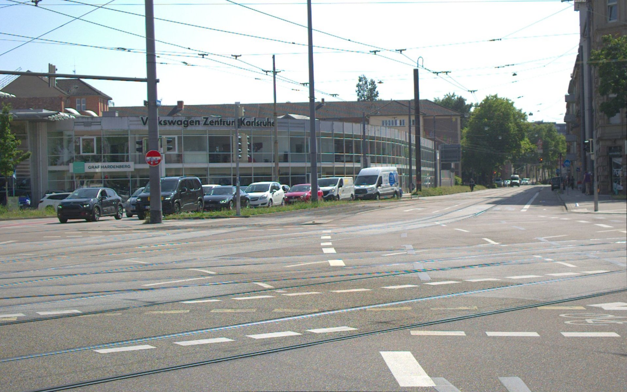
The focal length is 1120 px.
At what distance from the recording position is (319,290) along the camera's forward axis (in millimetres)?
14761

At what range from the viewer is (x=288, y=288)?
49.5 feet

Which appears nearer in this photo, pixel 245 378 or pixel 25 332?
pixel 245 378

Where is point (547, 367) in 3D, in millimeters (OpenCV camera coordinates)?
(1822, 1340, 8637)

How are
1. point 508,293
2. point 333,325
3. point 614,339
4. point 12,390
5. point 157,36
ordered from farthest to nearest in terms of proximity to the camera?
point 157,36 > point 508,293 > point 333,325 > point 614,339 > point 12,390

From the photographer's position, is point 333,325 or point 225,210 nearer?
point 333,325

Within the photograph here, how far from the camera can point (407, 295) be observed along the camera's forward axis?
14.0 m

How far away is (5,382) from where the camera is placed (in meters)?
8.13

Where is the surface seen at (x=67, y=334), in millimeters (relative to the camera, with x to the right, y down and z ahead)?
(-2349, 1358, 10759)

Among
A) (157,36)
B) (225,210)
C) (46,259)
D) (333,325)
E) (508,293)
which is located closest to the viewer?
(333,325)

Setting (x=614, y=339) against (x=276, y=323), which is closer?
(x=614, y=339)

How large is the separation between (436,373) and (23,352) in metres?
3.69

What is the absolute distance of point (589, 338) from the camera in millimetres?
10118

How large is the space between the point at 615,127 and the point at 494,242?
56269 mm

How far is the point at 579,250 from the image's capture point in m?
21.8

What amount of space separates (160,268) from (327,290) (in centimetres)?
534

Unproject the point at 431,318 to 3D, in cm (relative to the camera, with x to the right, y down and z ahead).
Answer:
(123, 129, 1150)

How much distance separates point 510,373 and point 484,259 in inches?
452

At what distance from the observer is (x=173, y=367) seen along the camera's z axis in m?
8.63

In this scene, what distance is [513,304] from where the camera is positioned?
1259 centimetres

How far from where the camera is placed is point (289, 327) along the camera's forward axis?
36.0 ft

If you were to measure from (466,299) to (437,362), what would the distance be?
14.4ft

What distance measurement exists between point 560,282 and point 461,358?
6.62 m
